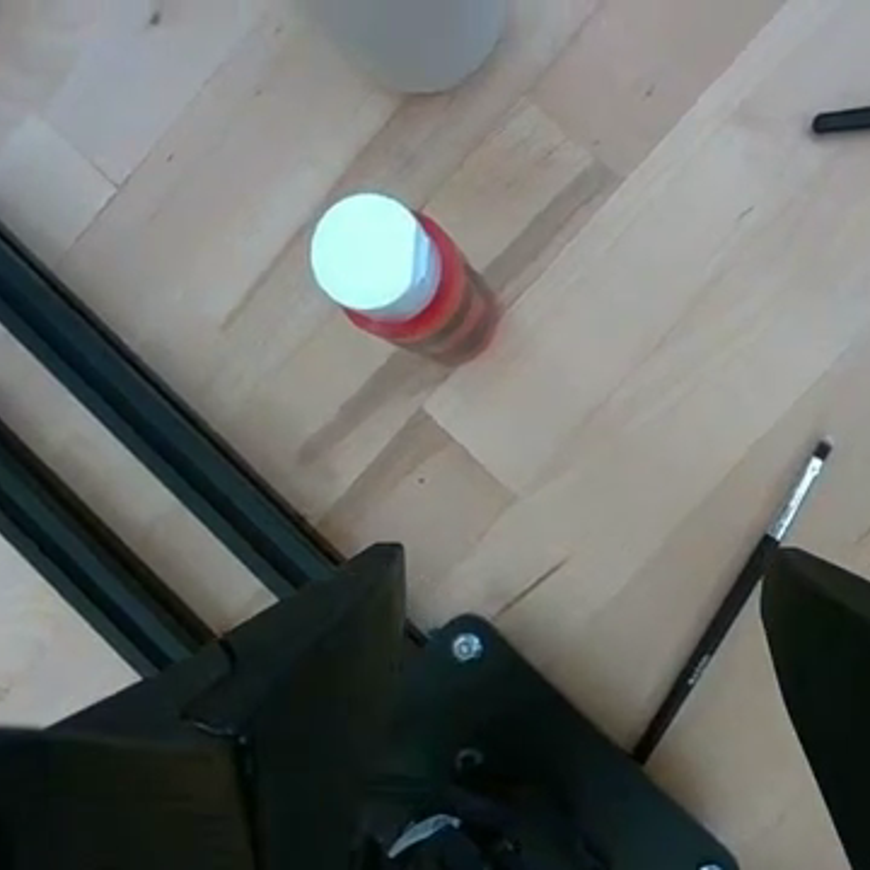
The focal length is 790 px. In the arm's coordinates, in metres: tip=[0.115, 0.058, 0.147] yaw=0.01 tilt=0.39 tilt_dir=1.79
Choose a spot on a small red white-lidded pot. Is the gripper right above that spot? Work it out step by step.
Small red white-lidded pot: at (392, 269)
Where the gripper would land: (582, 513)
Gap right in the image ≈ -0.043 m
Gap up in the image ≈ 0.061 m
Image right, in the arm's axes = (cos(yaw), sin(yaw)) = (cos(0.01), sin(0.01)) = (1.000, 0.010)
Image up, in the arm's axes = (-sin(yaw), cos(yaw)) = (-0.010, 1.000)
Move = gap right · image right + gap up · image up = -0.043 · (1.000, 0.010) + 0.061 · (-0.010, 1.000) = (-0.044, 0.061) m
Goal = tip + move = (0.115, 0.058) + (-0.044, 0.061) = (0.071, 0.119) m
Distance to move = √((-0.044)² + 0.061²) = 0.075 m
Lined up (within 0.02 m)? 0.075 ≥ 0.02, so no
